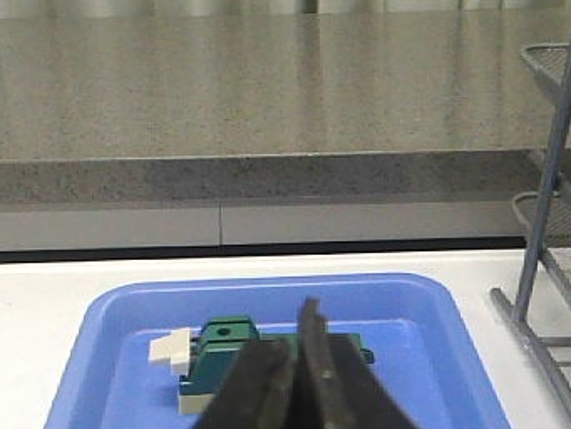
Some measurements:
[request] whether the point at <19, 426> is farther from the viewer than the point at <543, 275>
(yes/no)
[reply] No
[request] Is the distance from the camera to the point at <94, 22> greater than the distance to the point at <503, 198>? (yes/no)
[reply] Yes
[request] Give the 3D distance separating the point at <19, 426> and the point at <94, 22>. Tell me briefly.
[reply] That's roughly 840 millimeters.
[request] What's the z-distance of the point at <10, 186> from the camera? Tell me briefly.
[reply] Roughly 698 millimeters.
